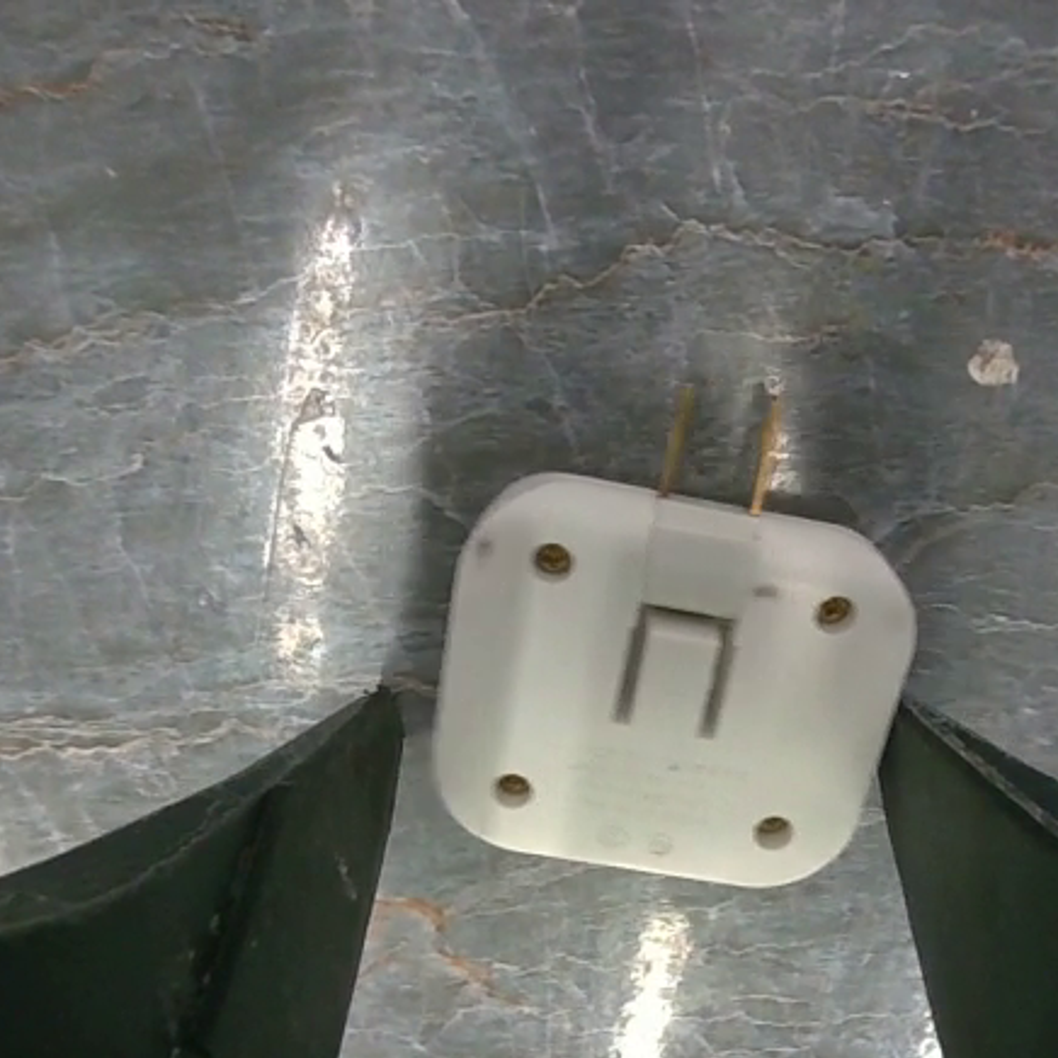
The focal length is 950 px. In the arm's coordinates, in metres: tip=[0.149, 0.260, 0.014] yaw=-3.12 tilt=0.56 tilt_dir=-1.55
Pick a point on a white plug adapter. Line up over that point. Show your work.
White plug adapter: at (670, 695)
Spot straight below the gripper: (638, 717)
Error right in the image ≈ 0.005 m
Error up in the image ≈ 0.009 m
Image right, in the arm's axes = (cos(yaw), sin(yaw)) = (cos(-3.12), sin(-3.12)) = (-1.000, -0.022)
Image up, in the arm's axes = (-sin(yaw), cos(yaw)) = (0.022, -1.000)
Move = error right × image right + error up × image up = 0.005 × (-1.000, -0.022) + 0.009 × (0.022, -1.000) = (-0.005, -0.009) m
Goal = tip + move = (0.149, 0.260) + (-0.005, -0.009) = (0.144, 0.251) m
Distance to move = √((-0.005)² + (-0.009)²) = 0.010 m
Lined up already (within 0.02 m)? 0.010 < 0.02, so yes
